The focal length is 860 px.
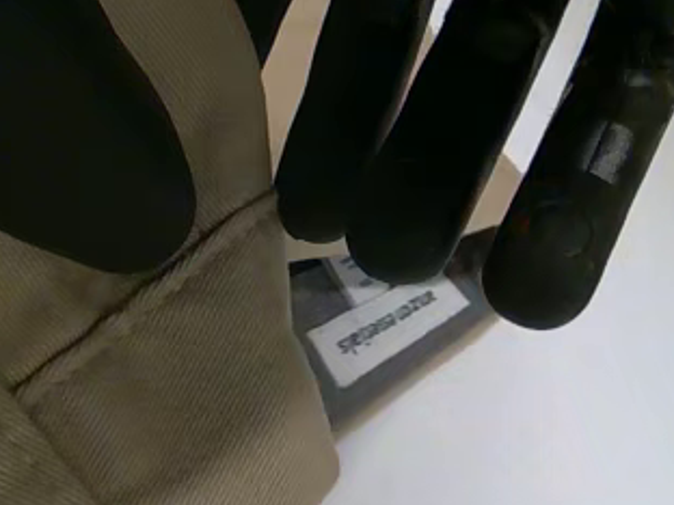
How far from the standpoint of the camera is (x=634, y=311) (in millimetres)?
364

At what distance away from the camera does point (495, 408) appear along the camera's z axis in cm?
26.0

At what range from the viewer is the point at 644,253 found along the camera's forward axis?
411 mm

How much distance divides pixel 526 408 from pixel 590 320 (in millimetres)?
76

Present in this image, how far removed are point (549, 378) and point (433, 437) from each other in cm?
7.2

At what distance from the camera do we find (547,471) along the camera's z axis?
25.9cm

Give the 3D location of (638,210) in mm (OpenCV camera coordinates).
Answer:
(151, -21, 442)

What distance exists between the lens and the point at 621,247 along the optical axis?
1.299ft

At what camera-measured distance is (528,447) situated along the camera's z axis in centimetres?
25.9

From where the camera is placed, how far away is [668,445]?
319 millimetres

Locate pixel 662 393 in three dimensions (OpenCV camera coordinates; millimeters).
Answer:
(127, 56, 338)

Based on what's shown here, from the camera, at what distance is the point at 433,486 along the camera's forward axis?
223 mm

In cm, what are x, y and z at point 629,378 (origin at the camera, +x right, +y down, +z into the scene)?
(11.0, 4.8, 32.7)

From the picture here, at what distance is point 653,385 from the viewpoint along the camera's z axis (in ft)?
1.105
